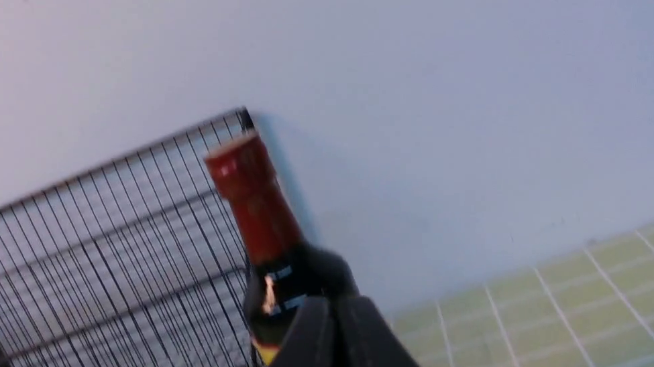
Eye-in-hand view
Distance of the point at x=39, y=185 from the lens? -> 59.6 centimetres
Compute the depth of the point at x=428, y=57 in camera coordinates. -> 53.9 centimetres
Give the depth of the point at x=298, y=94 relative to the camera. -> 55.6 centimetres
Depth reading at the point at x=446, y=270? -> 60.6 centimetres
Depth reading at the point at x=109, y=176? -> 59.1 centimetres
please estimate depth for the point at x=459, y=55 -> 53.8 centimetres
